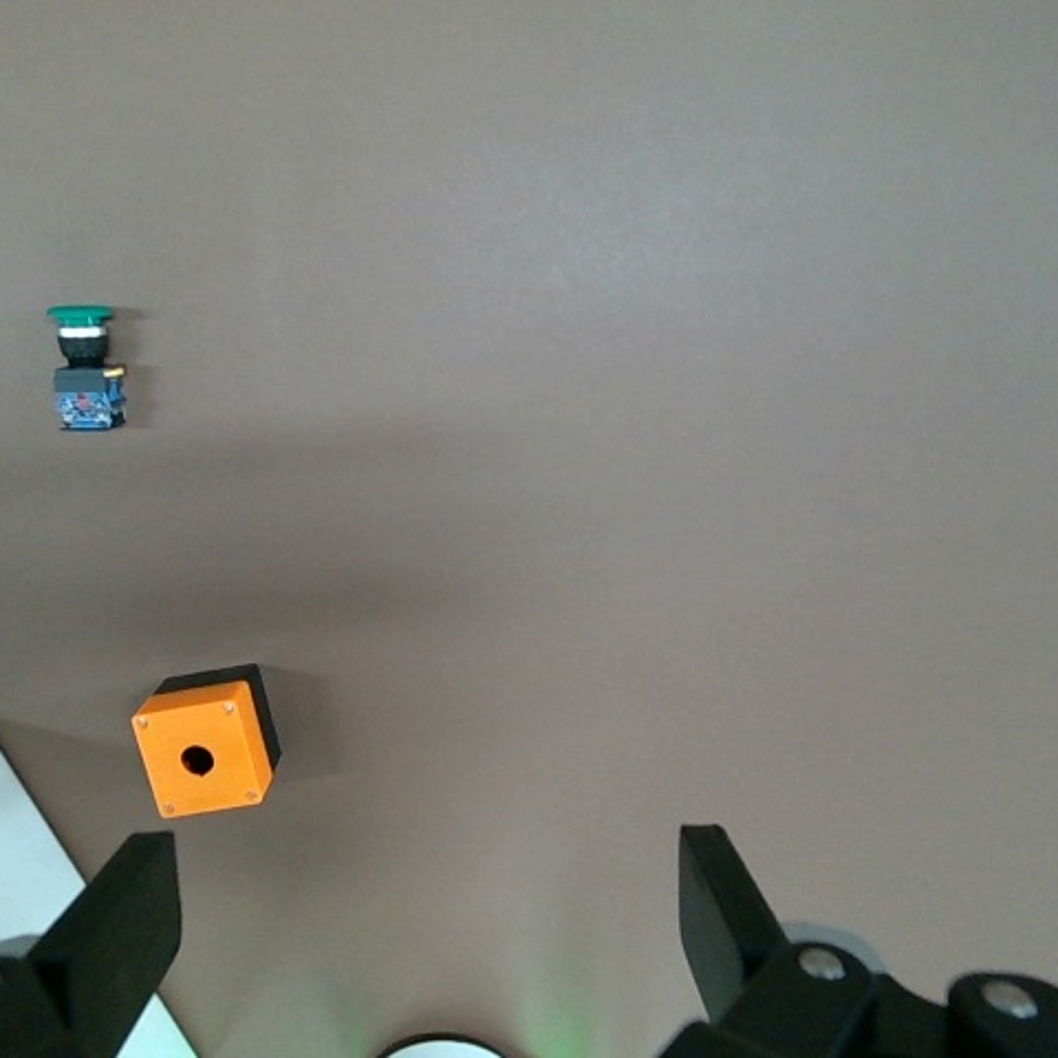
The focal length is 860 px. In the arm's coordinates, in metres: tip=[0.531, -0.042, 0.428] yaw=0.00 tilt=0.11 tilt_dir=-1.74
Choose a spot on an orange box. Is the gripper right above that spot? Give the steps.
Orange box: at (208, 743)
Going straight down, the gripper lands at: (475, 477)
Offset right in the image ~ -0.178 m
Offset up in the image ~ -0.167 m
Image right, in the arm's axes = (cos(yaw), sin(yaw)) = (cos(0.00), sin(0.00)) = (1.000, 0.000)
Image up, in the arm's axes = (-sin(yaw), cos(yaw)) = (0.000, 1.000)
Move = offset right * image right + offset up * image up = -0.178 * (1.000, 0.000) + (-0.167) * (0.000, 1.000) = (-0.178, -0.167) m
Target = tip + move = (0.531, -0.042) + (-0.178, -0.167) = (0.353, -0.209) m
Length of the move = sqrt((-0.178)**2 + (-0.167)**2) = 0.244 m
Lined up (within 0.02 m)? 0.244 >= 0.02, so no
